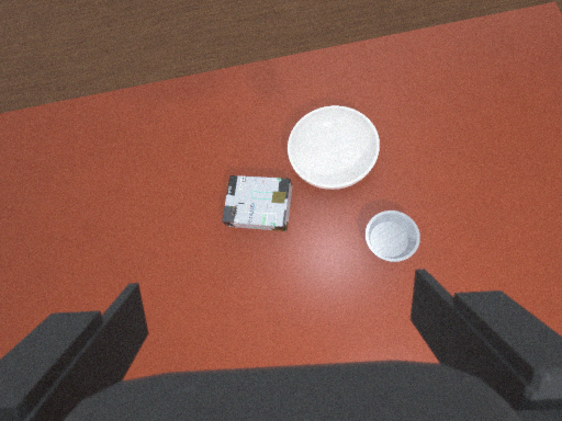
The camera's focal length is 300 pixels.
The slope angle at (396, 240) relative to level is 0 degrees.
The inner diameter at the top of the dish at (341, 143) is 100 millimetres.
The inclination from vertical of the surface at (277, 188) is 90 degrees.
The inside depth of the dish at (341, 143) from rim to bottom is 25 millimetres.
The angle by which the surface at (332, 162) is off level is 0 degrees.
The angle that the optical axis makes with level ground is 71 degrees.
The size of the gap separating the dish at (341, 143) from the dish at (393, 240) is 43 millimetres.
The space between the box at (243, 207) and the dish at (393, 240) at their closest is 88 millimetres.
